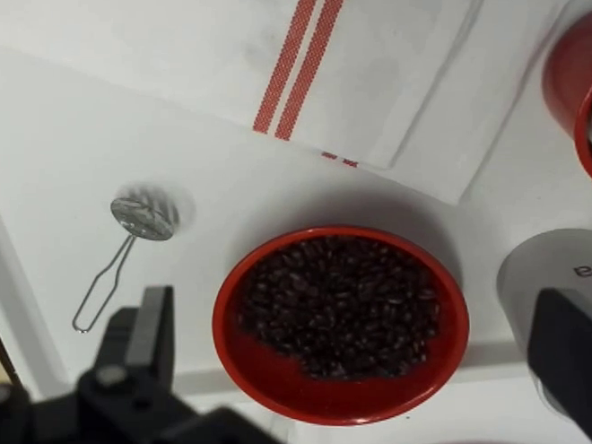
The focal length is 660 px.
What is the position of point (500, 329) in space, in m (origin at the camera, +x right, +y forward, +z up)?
(0.146, 0.493, -0.078)

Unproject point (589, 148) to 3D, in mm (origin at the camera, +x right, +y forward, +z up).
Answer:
(144, 345, 36)

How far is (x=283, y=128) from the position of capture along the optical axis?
417 mm

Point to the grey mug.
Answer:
(548, 273)

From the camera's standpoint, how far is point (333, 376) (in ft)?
1.597

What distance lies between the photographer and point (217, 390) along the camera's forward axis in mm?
511

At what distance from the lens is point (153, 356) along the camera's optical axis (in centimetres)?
12.2

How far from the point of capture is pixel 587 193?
1.448 feet

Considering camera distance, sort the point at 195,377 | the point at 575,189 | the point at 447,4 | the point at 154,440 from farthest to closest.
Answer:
the point at 195,377, the point at 575,189, the point at 447,4, the point at 154,440

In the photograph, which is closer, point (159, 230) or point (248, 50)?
point (248, 50)

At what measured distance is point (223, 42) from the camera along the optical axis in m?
0.394

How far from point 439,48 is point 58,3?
22.7 cm

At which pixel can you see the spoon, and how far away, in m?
(142, 217), 0.451 m

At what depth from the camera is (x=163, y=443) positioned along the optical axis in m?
0.092

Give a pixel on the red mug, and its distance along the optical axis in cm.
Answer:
(570, 75), 34.8 cm

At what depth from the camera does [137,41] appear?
395 millimetres

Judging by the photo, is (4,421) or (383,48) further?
(383,48)

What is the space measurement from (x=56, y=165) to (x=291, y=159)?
0.164 m

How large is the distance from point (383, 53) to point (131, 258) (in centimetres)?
23.0

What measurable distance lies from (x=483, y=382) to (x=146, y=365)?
0.444 meters
